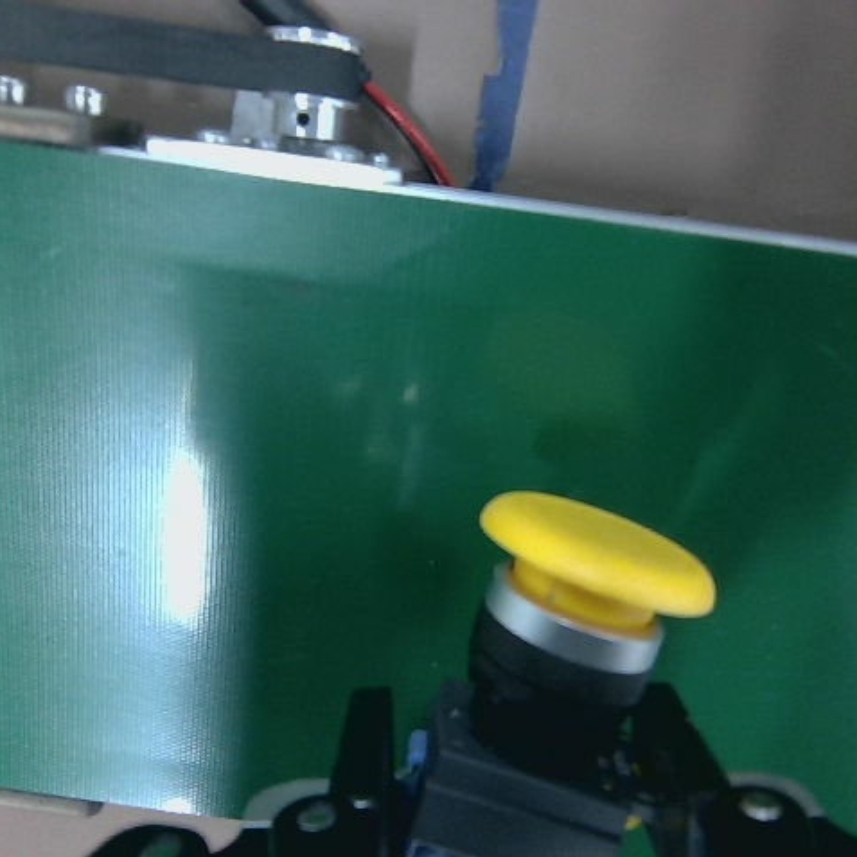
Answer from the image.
the yellow-capped button near <593, 566> offset left or right (centimetres) ... right: 1
vertical aim offset for the yellow-capped button near <593, 566>, gripper frame (centimetres) ... up: 4
